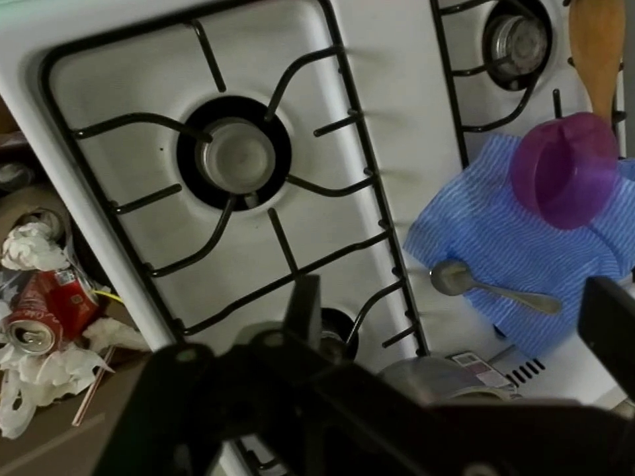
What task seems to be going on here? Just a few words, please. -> Perhaps tidying up the stove top
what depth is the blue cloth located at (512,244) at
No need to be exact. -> ~53 cm.
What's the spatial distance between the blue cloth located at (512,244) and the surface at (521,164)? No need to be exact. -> ~9 cm.
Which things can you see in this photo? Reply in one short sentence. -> I can see a gas stove, a blue cloth, a metal spoon, a purple cup, a wooden utensil, a metal pot and a red can among some trash.
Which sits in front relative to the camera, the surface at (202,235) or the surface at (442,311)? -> The surface at (202,235).
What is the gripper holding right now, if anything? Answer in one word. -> Nothing
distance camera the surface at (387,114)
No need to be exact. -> ~46 cm.
